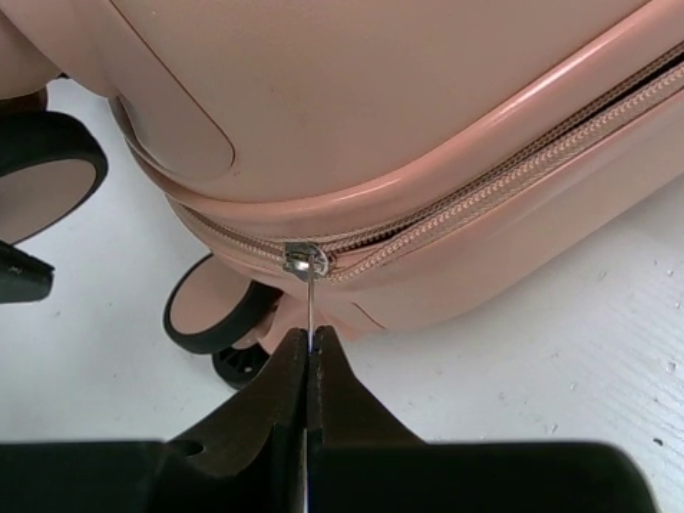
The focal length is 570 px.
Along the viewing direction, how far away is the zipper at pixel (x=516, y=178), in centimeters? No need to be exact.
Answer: 15
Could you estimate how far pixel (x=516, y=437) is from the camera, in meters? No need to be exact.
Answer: 0.23
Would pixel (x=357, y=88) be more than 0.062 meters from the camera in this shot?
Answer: Yes
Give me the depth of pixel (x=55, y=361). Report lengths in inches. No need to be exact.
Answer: 13
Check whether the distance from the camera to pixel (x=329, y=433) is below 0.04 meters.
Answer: No
